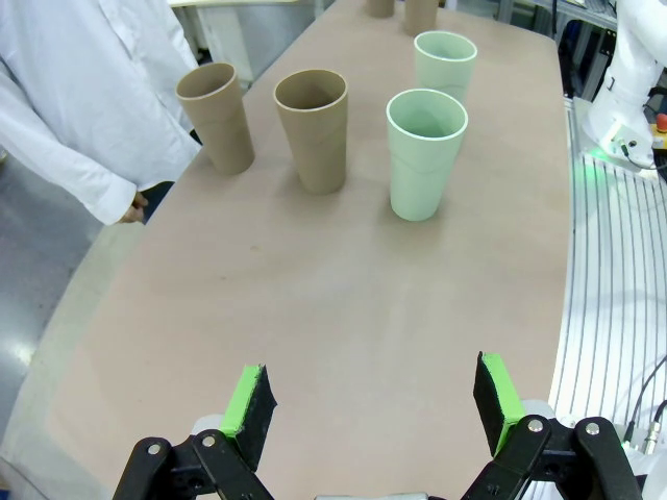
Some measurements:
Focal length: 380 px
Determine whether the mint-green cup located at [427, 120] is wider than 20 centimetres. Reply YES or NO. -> NO
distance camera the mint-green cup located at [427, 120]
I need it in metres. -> 0.425 metres
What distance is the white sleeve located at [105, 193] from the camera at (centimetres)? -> 61.6 centimetres
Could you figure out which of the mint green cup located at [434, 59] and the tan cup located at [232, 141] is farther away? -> The tan cup
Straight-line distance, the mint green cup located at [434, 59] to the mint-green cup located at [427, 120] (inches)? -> 3.7 inches
